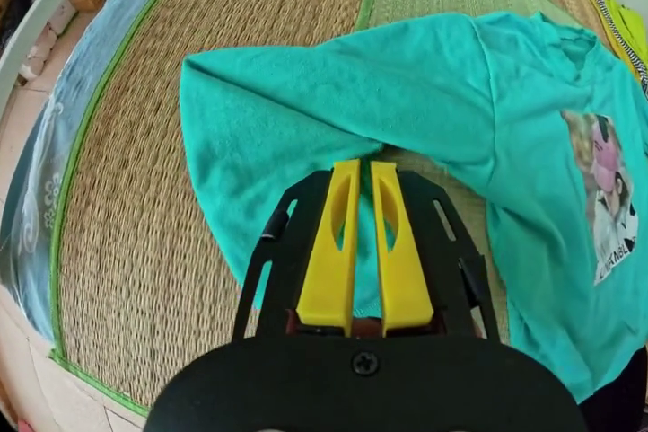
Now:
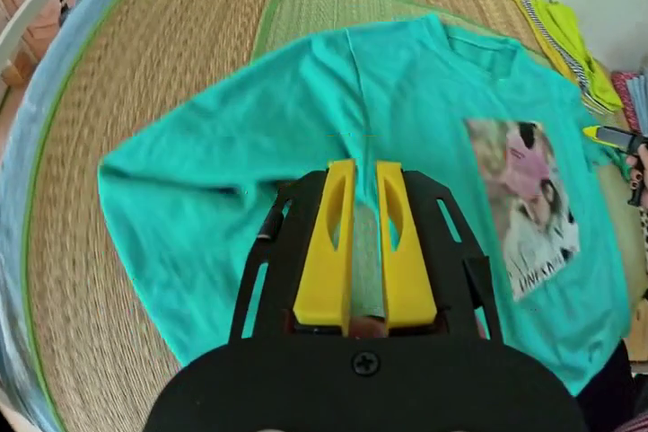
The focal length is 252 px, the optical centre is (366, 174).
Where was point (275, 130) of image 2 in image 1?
[393, 27]
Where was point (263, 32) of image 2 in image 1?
out of view
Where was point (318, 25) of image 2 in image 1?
out of view
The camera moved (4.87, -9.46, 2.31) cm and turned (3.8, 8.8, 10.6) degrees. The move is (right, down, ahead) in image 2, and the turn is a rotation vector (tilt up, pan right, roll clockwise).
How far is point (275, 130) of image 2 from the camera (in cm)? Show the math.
Match in image 1: (393, 27)
Lens distortion: too large to triangulate
Depth by eye ≈ 22.2 cm
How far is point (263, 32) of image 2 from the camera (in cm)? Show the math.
Match in image 1: out of view, so can't triangulate
Depth by eye ≈ 26.6 cm
